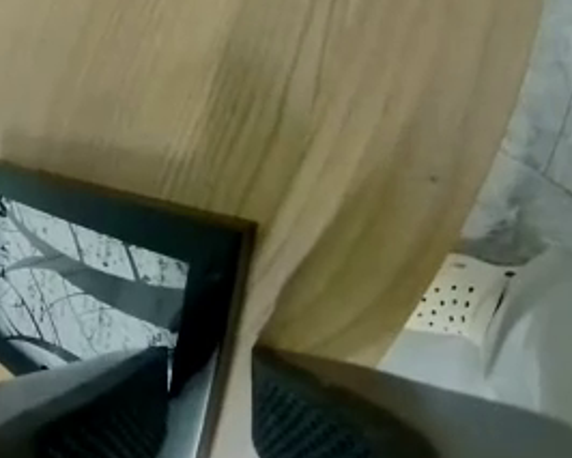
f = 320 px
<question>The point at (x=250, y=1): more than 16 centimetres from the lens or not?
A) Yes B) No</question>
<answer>B</answer>
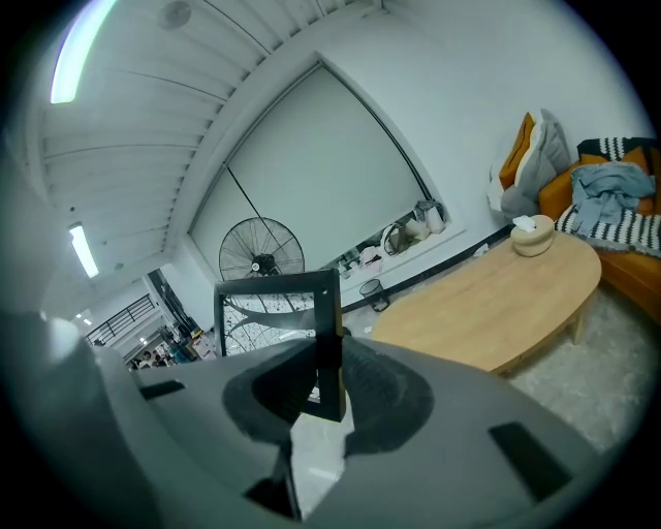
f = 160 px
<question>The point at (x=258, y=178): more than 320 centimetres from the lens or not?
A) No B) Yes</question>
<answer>A</answer>
